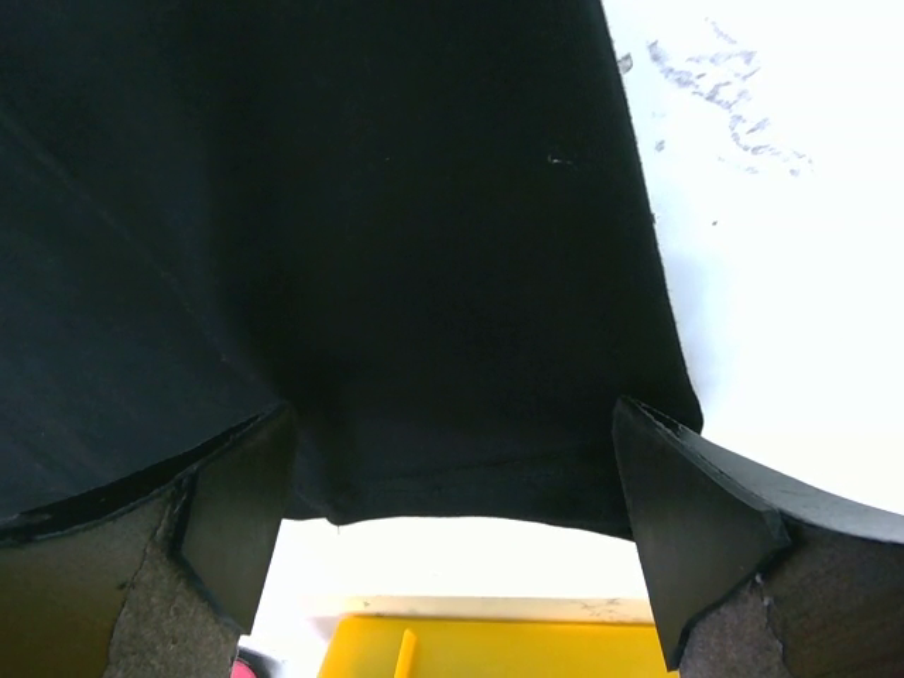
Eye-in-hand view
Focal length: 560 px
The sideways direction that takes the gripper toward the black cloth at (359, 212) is left.
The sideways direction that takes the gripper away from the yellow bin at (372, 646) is right.
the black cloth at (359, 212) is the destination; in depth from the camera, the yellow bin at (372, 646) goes closer
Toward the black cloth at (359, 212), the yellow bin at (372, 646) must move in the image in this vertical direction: up.
